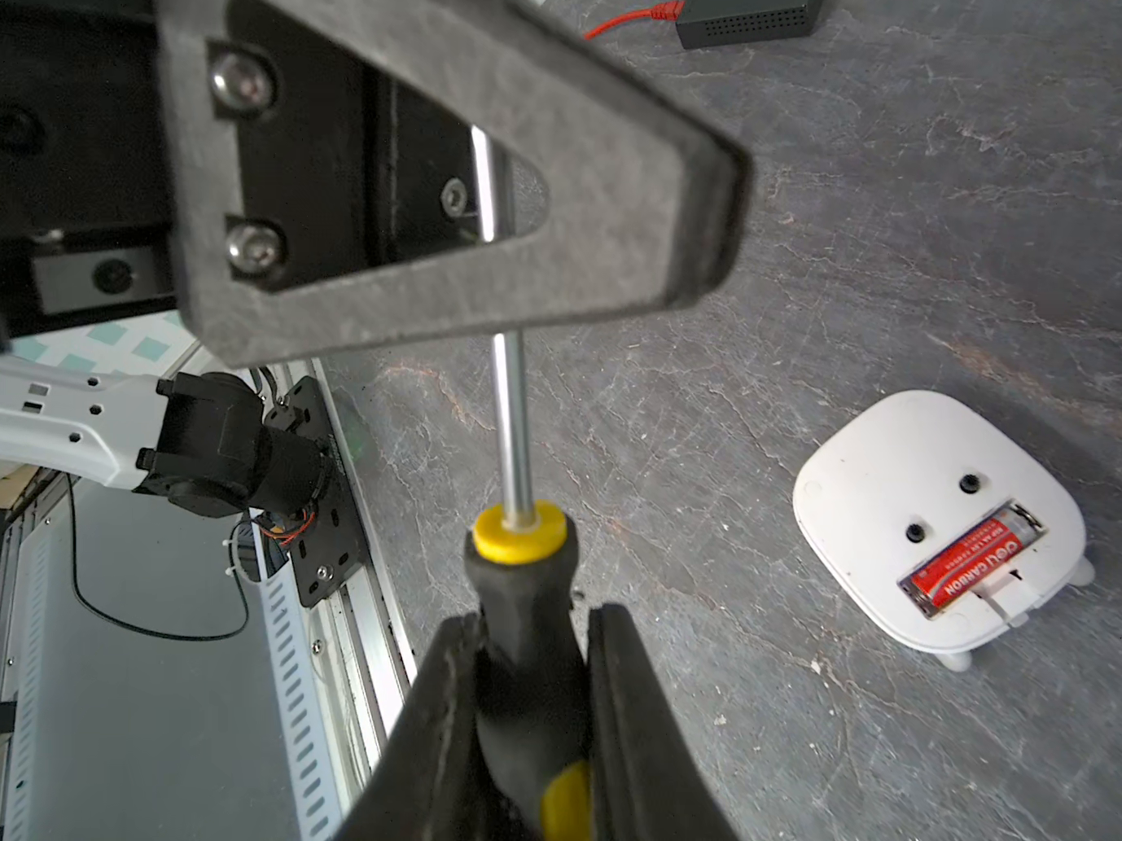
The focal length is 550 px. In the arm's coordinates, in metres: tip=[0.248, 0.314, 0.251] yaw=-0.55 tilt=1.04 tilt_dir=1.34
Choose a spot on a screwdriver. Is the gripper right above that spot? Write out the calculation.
Screwdriver: at (518, 533)
Spot straight below the gripper: (758, 665)
Offset right in the picture ≈ 0.009 m, ignoring height (the point only appears left of the landing spot because of the viewpoint)
Offset up in the picture ≈ 0.015 m
Picture right, in the arm's axes = (cos(yaw), sin(yaw)) = (cos(-0.55), sin(-0.55)) = (0.853, -0.523)
Picture up, in the arm's axes = (-sin(yaw), cos(yaw)) = (0.523, 0.853)
Move = offset right × picture right + offset up × picture up = 0.009 × (0.853, -0.523) + 0.015 × (0.523, 0.853) = (0.016, 0.008) m
Target = tip + move = (0.248, 0.314) + (0.016, 0.008) = (0.264, 0.322) m
Length of the move = √(0.016² + 0.008²) = 0.018 m
Lined up (within 0.02 m)? 0.018 < 0.02, so yes
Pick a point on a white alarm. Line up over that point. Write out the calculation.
White alarm: at (937, 525)
Spot straight below the gripper: (758, 665)
Offset right in the picture ≈ 0.088 m
Offset up in the picture ≈ 0.049 m
Picture right, in the arm's axes = (cos(yaw), sin(yaw)) = (cos(-0.55), sin(-0.55)) = (0.853, -0.523)
Picture up, in the arm's axes = (-sin(yaw), cos(yaw)) = (0.523, 0.853)
Move = offset right × picture right + offset up × picture up = 0.088 × (0.853, -0.523) + 0.049 × (0.523, 0.853) = (0.101, -0.004) m
Target = tip + move = (0.248, 0.314) + (0.101, -0.004) = (0.349, 0.310) m
Length of the move = √(0.101² + (-0.004)²) = 0.101 m
Lined up to begin with (within 0.02 m)? 0.101 ≥ 0.02, so no
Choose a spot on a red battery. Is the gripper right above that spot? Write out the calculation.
Red battery: at (972, 563)
Spot straight below the gripper: (758, 665)
Offset right in the picture ≈ 0.096 m
Offset up in the picture ≈ 0.034 m
Picture right, in the arm's axes = (cos(yaw), sin(yaw)) = (cos(-0.55), sin(-0.55)) = (0.853, -0.523)
Picture up, in the arm's axes = (-sin(yaw), cos(yaw)) = (0.523, 0.853)
Move = offset right × picture right + offset up × picture up = 0.096 × (0.853, -0.523) + 0.034 × (0.523, 0.853) = (0.100, -0.021) m
Target = tip + move = (0.248, 0.314) + (0.100, -0.021) = (0.348, 0.293) m
Length of the move = √(0.100² + (-0.021)²) = 0.102 m
Lined up (within 0.02 m)? 0.102 ≥ 0.02, so no
